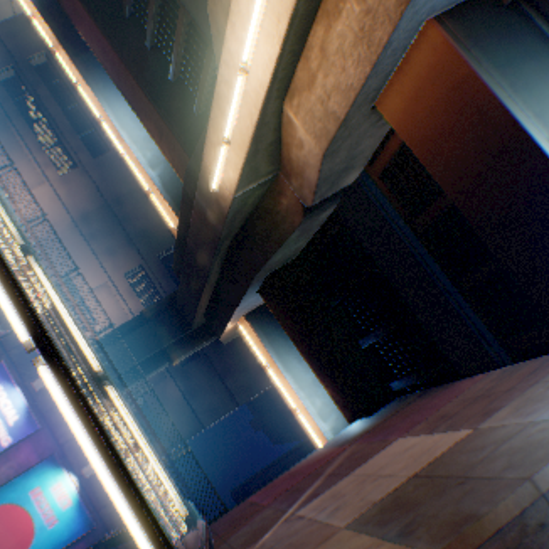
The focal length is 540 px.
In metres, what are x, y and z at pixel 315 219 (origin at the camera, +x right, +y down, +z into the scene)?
(1.08, -1.55, 16.33)

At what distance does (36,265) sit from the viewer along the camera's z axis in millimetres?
7688

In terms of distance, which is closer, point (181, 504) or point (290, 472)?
point (181, 504)

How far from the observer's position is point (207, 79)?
62.7ft

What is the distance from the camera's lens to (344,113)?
10.4 meters

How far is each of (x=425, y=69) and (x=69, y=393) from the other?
801 centimetres

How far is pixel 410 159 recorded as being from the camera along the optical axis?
13.5 m

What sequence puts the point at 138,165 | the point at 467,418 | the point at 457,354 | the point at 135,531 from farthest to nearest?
the point at 138,165 → the point at 457,354 → the point at 467,418 → the point at 135,531

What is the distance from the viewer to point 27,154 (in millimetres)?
41519

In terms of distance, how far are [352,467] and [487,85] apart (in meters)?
8.30

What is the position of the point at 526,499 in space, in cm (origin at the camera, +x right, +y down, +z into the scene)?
(289, 267, 670)

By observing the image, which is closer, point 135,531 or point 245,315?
point 135,531

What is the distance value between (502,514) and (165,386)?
3336 cm

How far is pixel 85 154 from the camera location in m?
42.7

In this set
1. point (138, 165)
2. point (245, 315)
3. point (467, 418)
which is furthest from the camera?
point (138, 165)

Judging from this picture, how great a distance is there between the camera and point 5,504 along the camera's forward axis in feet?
49.7

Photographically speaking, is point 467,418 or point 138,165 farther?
point 138,165

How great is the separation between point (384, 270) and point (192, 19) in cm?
1019

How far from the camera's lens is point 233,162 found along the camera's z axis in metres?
13.7

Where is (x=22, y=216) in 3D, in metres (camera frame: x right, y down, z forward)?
(-19.59, -4.50, 39.65)

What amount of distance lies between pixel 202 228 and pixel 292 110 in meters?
7.21

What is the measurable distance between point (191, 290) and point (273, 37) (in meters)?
15.0

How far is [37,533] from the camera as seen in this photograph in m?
15.1
